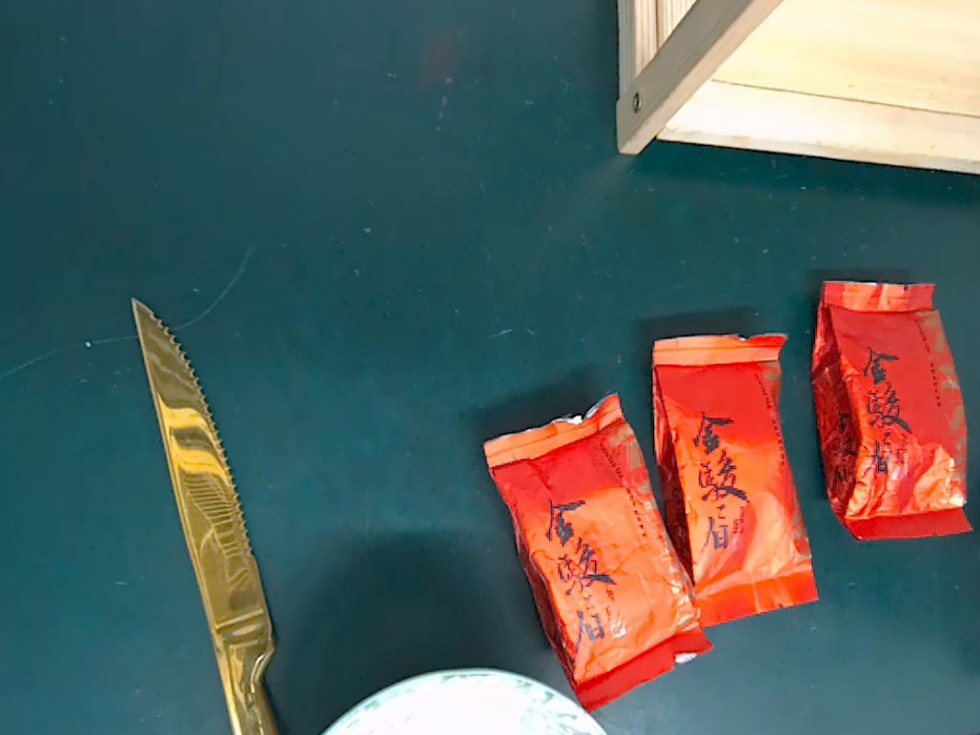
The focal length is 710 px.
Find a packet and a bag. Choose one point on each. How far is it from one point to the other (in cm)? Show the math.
Packet: at (720, 451), depth ≈ 26.7 cm
Bag: at (889, 394), depth ≈ 28.2 cm
Difference across the image ≈ 7.5 cm
Depth difference = 28.2 − 26.7 = 1.5 cm
Total distance = √(difference across the image² + depth difference²) = √(7.5² + 1.5²) = 7.6 cm
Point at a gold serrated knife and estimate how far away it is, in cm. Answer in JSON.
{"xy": [201, 477], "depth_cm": 24.0}
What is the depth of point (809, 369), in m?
0.30
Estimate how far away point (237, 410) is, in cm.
24.5
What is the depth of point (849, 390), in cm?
28.4
